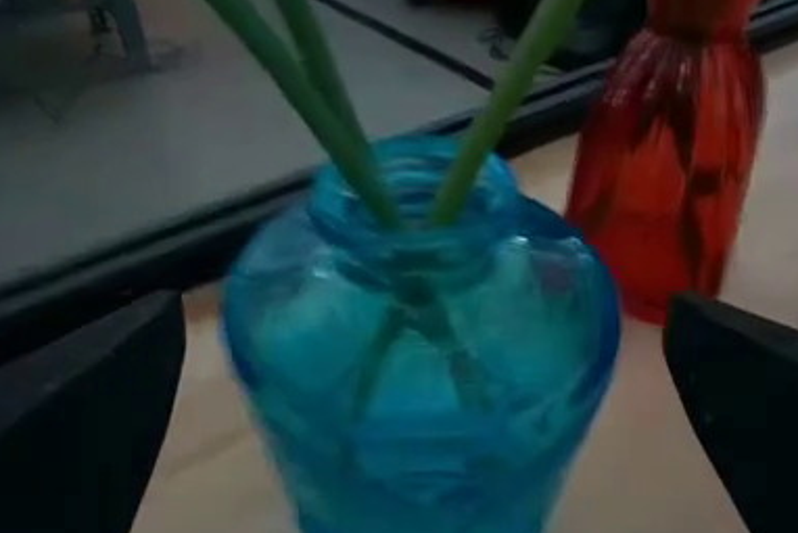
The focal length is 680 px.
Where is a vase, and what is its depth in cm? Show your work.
Location: (423, 339)
Endpoints: (264, 437), (613, 292)
Size in pixels = sqrt((613 - 264)**2 + (437 - 292)**2) = 378 px
Actual size ~ 6.5 cm
Distance = focal length * actual size / size in pixels = 680 * 6.5 / 378 = 11.7 cm
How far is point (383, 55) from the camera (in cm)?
246.6
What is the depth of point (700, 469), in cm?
17.4
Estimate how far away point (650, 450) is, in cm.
17.9
